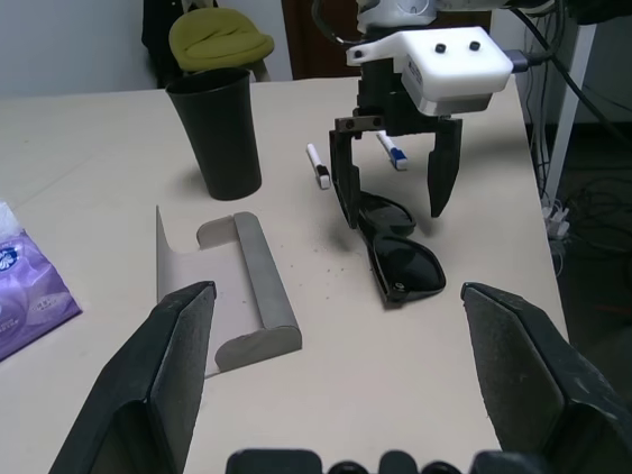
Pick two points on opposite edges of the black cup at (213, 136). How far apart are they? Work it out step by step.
Physical span ≈ 12.7 cm
Edge pixels: (206, 72), (221, 198)
Span in the image = sqrt((221 - 206)^2 + (198 - 72)^2) = 127 px
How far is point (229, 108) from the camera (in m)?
0.400
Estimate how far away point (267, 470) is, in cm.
6.3
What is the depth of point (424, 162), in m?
0.466
